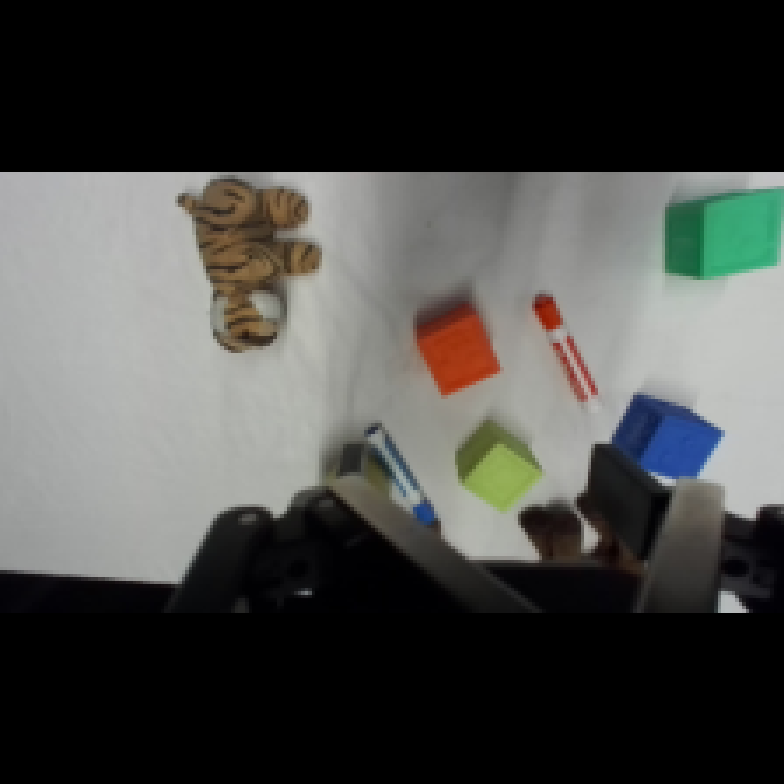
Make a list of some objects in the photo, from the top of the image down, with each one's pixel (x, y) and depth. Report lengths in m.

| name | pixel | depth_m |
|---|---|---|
| brown plush toy | [236, 225] | 0.316 |
| green block | [729, 232] | 0.315 |
| orange-red cube | [456, 348] | 0.356 |
| red marker | [579, 376] | 0.396 |
| blue marker | [376, 435] | 0.429 |
| blue cube | [670, 442] | 0.373 |
| green block | [495, 467] | 0.392 |

